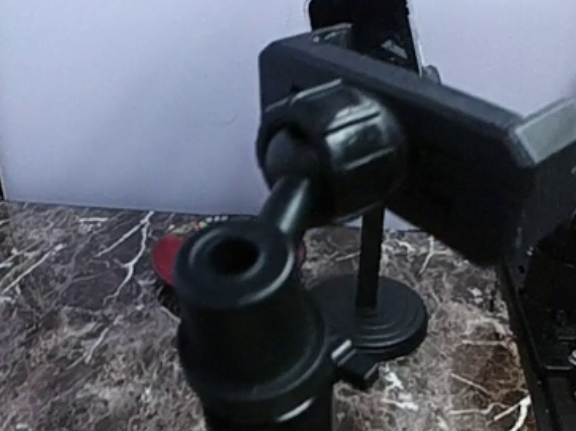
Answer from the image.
farther of the surface at (237, 156) and the surface at (533, 140) ... The surface at (237, 156)
distance from the surface at (503, 16) to the surface at (159, 430) ... 0.556 meters
viewer distance to the surface at (159, 430) ... 0.361 meters
depth reading for the surface at (199, 299) ... 0.076 meters
camera proximity the surface at (503, 16) vs the surface at (400, 177) ... The surface at (400, 177)
depth reading for the surface at (186, 352) ... 0.084 meters
